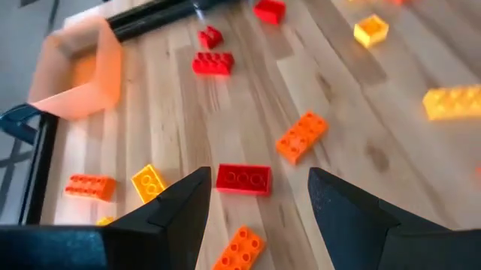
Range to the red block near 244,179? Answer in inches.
11.4in

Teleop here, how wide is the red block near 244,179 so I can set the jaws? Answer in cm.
3.4cm

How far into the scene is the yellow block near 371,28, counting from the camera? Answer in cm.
35.2cm

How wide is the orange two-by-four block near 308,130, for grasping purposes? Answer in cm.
3.2cm

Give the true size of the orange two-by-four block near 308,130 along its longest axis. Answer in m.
0.066m

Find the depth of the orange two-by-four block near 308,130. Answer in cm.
29.7cm

